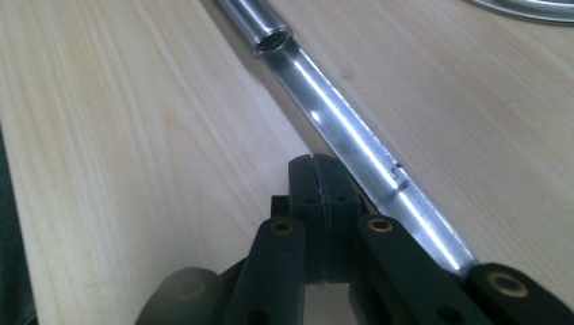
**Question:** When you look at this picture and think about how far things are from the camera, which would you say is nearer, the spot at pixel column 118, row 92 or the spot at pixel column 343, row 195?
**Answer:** the spot at pixel column 343, row 195

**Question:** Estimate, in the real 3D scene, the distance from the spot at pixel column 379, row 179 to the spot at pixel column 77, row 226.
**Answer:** 0.117 meters

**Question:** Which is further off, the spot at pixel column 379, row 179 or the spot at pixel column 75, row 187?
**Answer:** the spot at pixel column 75, row 187

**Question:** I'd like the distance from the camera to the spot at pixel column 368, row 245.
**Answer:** 0.064 meters

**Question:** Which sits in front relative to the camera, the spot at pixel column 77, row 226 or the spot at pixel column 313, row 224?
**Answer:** the spot at pixel column 313, row 224

